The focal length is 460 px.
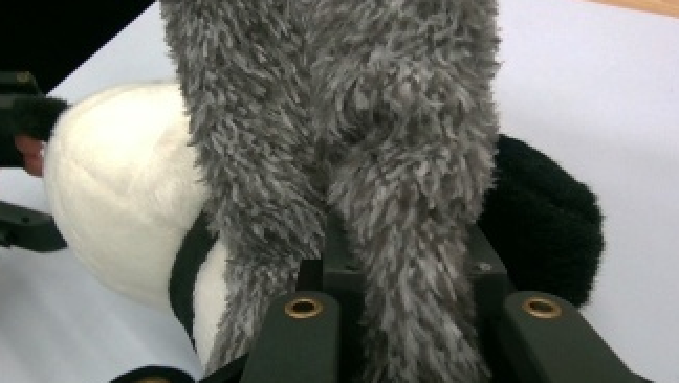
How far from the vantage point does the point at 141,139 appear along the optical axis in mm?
182

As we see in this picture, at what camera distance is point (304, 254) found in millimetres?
104

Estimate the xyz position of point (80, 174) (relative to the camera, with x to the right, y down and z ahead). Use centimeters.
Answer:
(-10.4, -0.7, 18.6)

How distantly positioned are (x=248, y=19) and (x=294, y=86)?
17mm

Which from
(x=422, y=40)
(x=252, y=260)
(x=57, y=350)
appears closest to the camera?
(x=422, y=40)

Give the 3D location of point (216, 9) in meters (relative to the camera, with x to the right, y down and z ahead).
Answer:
(-0.026, -0.038, 0.098)

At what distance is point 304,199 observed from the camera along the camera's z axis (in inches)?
3.97

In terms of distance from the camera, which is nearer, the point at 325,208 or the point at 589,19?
the point at 325,208

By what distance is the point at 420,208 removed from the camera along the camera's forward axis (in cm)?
7.9

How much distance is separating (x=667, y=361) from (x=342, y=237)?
0.627 ft

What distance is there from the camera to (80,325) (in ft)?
0.994

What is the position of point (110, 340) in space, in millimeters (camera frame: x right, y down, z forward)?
(-146, 95, 290)

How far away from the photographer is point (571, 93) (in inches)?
11.32

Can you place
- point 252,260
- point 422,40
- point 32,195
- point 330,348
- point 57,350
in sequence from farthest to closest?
point 32,195 > point 57,350 > point 252,260 > point 422,40 > point 330,348

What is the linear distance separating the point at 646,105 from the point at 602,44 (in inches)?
2.32

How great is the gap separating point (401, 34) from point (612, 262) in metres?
0.200

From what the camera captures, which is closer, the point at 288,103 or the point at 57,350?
the point at 288,103

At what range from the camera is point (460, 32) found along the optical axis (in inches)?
3.27

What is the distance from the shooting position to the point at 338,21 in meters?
0.090

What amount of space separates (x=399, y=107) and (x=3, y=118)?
0.241m

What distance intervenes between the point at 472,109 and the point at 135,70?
1.452 ft

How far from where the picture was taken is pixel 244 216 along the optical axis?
102 millimetres

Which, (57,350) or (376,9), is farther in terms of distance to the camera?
(57,350)
